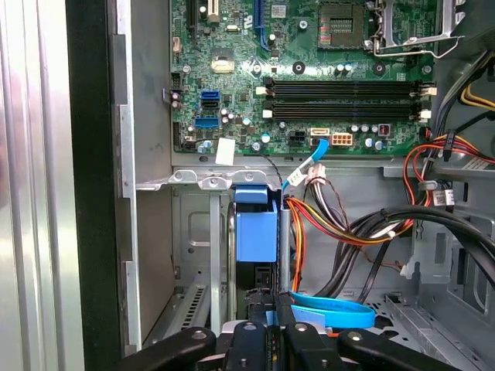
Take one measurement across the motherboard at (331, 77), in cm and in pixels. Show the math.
Actual size ≈ 24.3 cm
Edge pixels: (171, 77), (431, 77)
Size in pixels = 431 - 171 = 260 px
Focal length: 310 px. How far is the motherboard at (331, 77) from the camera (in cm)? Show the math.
Distance from the camera = focal length * actual size / size in pixels = 310 * 24.3 / 260 = 29.0 cm
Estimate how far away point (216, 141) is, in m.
0.293
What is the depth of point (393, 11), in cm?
27.8
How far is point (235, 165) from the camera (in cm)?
29.6
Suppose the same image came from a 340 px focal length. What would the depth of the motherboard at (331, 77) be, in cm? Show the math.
Distance from the camera = focal length * actual size / size in pixels = 340 * 24.3 / 260 = 31.8 cm
